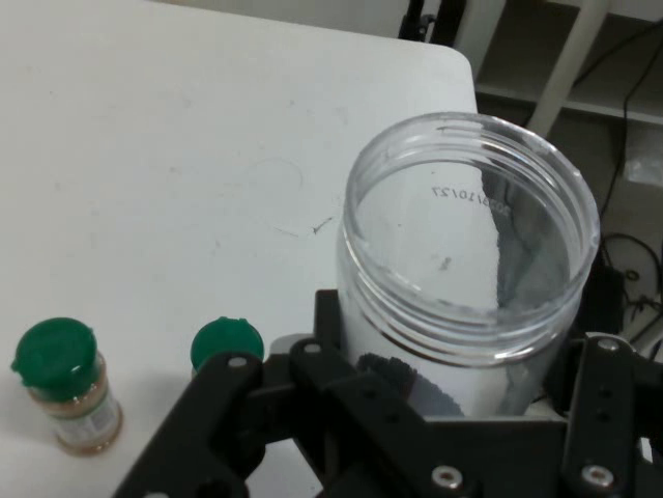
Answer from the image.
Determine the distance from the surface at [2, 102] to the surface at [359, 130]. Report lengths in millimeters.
303 mm
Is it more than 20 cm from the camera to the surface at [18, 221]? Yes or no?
Yes
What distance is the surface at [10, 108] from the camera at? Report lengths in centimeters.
52.6 cm
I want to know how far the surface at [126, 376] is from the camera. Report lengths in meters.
0.400 m
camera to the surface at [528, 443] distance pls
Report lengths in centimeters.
11.2 cm
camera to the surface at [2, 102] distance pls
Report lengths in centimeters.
52.8 cm
